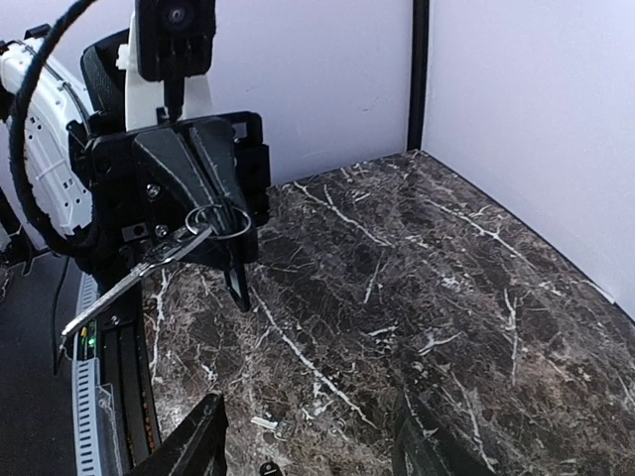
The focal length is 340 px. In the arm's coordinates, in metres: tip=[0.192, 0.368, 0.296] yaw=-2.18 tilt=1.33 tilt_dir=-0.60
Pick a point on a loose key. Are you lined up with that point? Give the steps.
Loose key: pixel (265, 425)
Spot straight below the gripper: below the image
Offset right in the image ≈ -0.064 m
Offset up in the image ≈ 0.095 m
Image right, in the arm's axes = (cos(yaw), sin(yaw)) = (cos(-2.18), sin(-2.18)) = (-0.572, -0.820)
Image up, in the arm's axes = (-sin(yaw), cos(yaw)) = (0.820, -0.572)
Move = offset right × image right + offset up × image up = -0.064 × (-0.572, -0.820) + 0.095 × (0.820, -0.572) = (0.115, -0.002) m
Target = tip + move = (0.192, 0.368) + (0.115, -0.002) = (0.307, 0.366) m
Length of the move = √(0.115² + (-0.002)²) = 0.115 m
Lined up (within 0.02 m)? 0.115 ≥ 0.02, so no
